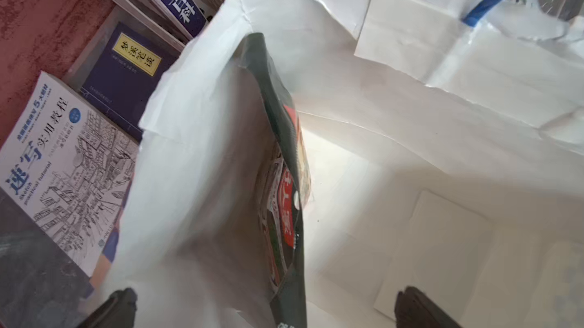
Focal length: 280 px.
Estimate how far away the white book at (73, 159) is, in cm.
41.8
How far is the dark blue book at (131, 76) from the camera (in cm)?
42.2
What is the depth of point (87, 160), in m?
0.424
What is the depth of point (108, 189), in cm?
41.2
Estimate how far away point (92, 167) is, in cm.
42.1
